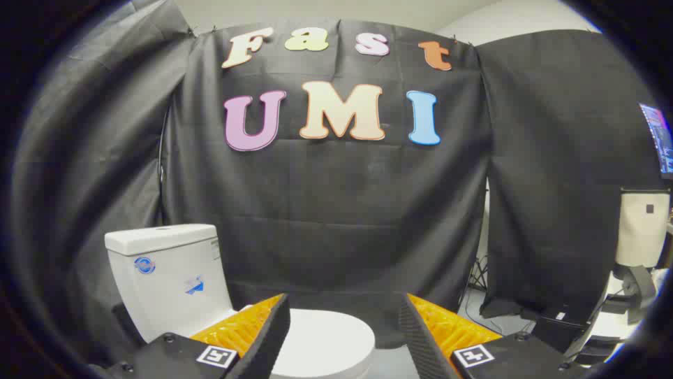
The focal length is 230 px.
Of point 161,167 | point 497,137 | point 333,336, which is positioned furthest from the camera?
point 497,137

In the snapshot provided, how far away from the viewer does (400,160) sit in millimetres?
883

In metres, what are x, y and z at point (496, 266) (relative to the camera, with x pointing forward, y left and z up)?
(0.967, -0.879, -0.473)

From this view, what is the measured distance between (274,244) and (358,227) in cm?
34.5

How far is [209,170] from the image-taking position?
0.866 meters

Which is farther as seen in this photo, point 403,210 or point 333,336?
point 403,210

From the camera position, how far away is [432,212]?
0.914 m

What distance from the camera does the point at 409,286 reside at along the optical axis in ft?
2.907

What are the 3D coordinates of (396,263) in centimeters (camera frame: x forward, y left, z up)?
(90.1, -25.6, -36.1)

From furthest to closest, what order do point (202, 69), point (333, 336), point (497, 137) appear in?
1. point (497, 137)
2. point (202, 69)
3. point (333, 336)

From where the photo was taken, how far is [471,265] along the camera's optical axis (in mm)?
961

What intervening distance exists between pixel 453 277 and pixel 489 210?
456 millimetres

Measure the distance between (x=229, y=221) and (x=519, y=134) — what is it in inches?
56.41

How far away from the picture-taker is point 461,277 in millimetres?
937

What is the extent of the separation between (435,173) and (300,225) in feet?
1.985

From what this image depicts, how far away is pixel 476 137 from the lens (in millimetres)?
938

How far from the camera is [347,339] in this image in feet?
1.210

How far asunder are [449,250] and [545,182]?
0.621m

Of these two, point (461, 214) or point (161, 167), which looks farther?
point (461, 214)

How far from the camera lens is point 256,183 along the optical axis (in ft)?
2.865

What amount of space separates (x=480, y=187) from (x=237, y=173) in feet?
3.601

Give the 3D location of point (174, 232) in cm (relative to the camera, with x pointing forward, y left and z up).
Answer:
(39.4, 35.2, -9.6)
